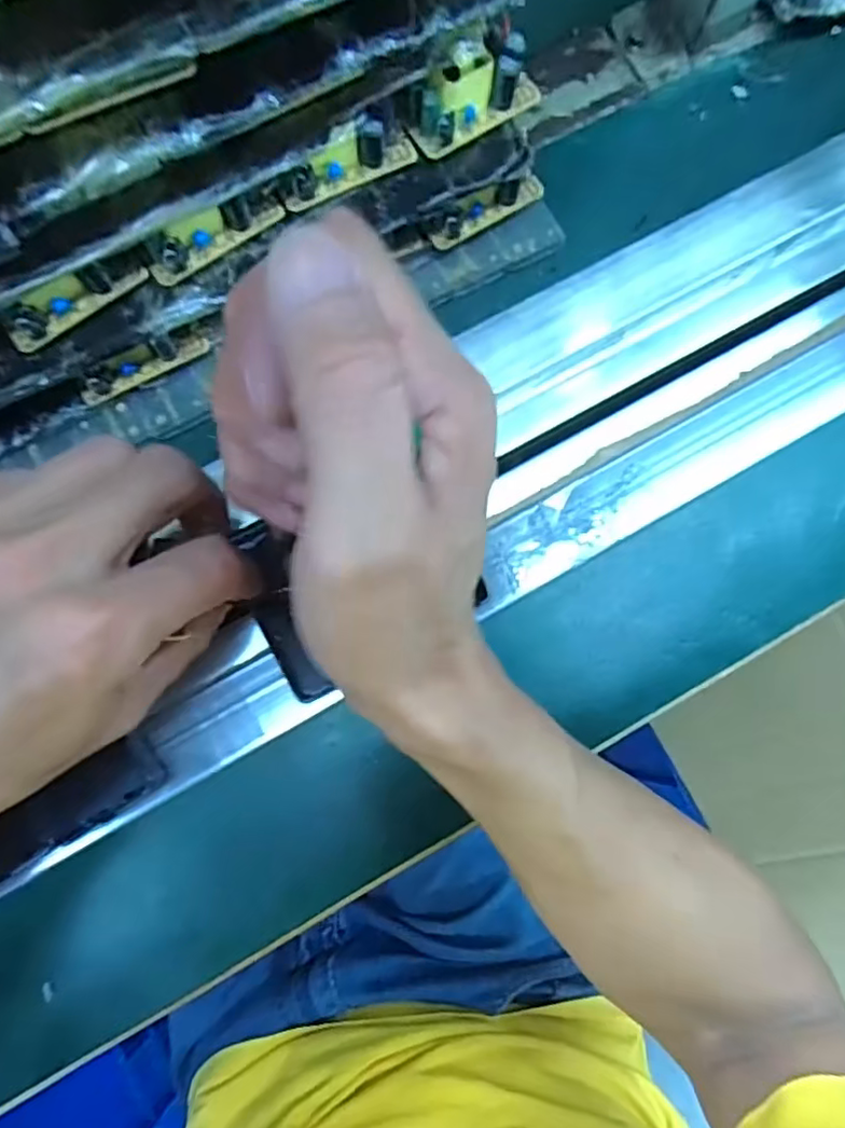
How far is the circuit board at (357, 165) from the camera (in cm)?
28.3
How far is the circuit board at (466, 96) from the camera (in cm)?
28.8
